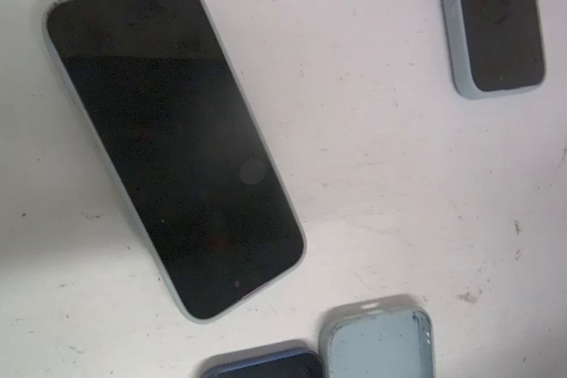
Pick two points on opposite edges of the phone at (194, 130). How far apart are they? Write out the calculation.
Physical size ≈ 7.2 cm
Edges: (112, 168), (248, 107)
Size in pixels = √((248 - 112)² + (168 - 107)²) = 149 px
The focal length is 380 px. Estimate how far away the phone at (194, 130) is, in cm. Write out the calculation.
Distance from the camera = focal length · physical size / size in pixels = 380 · 7.2 / 149 = 18.4 cm
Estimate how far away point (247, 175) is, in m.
0.191
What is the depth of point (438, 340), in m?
0.246
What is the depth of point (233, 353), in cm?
20.1
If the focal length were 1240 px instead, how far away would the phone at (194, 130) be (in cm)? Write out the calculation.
Distance from the camera = focal length · physical size / size in pixels = 1240 · 7.2 / 149 = 59.9 cm
